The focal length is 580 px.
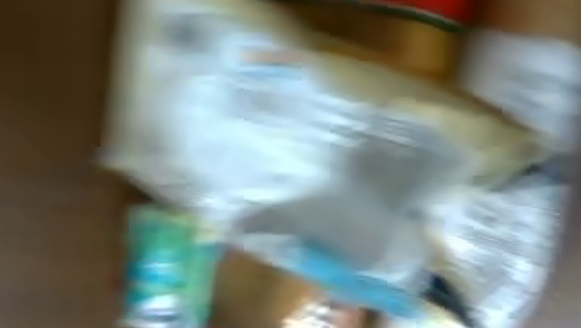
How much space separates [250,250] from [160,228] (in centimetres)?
6.2

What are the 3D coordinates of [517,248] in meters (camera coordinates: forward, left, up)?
(0.277, -0.101, -0.038)

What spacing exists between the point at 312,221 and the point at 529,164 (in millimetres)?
94

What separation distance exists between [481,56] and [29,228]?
0.280 metres

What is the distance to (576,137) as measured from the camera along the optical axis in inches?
12.60

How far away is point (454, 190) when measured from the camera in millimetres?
219

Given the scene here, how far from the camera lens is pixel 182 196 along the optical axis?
0.297 meters

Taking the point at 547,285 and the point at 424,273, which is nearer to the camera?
the point at 424,273

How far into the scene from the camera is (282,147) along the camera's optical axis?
269mm

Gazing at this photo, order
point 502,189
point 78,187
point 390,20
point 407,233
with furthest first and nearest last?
1. point 78,187
2. point 390,20
3. point 502,189
4. point 407,233

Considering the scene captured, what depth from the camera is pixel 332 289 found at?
0.867 ft

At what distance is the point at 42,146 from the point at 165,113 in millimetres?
112

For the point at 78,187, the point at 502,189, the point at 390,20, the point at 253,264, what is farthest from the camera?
the point at 78,187

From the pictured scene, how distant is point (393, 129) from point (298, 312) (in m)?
0.118

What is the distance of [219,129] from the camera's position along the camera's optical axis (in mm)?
276

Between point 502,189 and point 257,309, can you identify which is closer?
point 502,189

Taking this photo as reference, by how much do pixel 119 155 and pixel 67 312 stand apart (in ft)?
0.395

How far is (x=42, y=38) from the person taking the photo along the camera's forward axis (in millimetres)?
338

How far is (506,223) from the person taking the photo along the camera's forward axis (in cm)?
26.7

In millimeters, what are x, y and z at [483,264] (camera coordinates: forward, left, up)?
(267, -83, -44)

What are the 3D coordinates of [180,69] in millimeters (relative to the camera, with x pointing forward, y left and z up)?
(277, 54, 46)

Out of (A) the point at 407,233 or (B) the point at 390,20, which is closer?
(A) the point at 407,233

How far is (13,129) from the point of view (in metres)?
0.348
